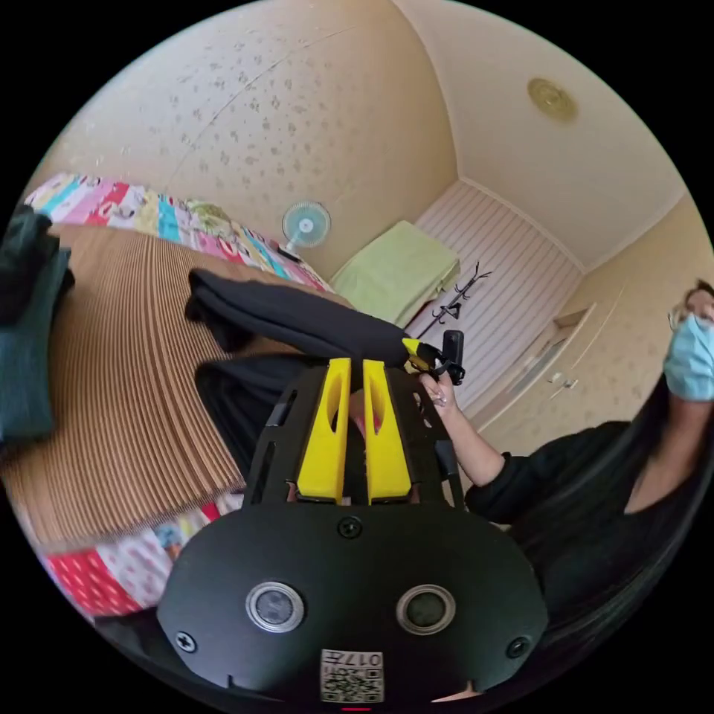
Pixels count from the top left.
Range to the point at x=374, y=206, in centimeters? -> 201.9 centimeters
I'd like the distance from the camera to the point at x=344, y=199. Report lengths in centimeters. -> 172.4 centimeters
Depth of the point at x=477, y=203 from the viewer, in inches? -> 90.2 inches
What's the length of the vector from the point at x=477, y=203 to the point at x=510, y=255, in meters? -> 0.967 meters
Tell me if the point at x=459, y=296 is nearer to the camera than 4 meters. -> yep
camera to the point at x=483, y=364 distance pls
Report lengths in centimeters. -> 248.9 centimeters
